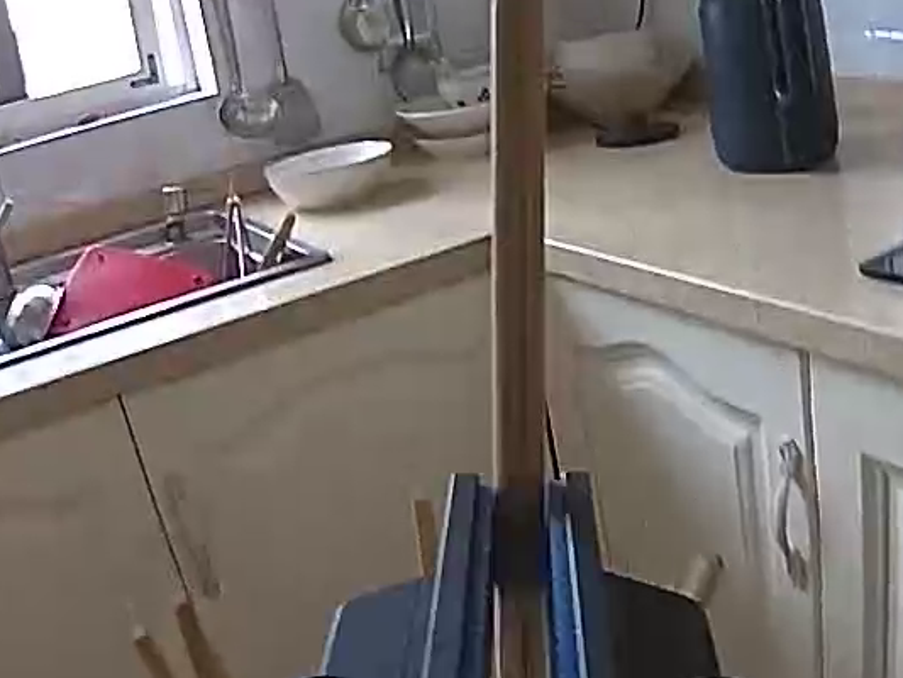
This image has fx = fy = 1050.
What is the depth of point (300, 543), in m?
1.02
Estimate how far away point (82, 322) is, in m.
1.07
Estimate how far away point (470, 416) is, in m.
1.11
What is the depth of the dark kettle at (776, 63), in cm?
117.2
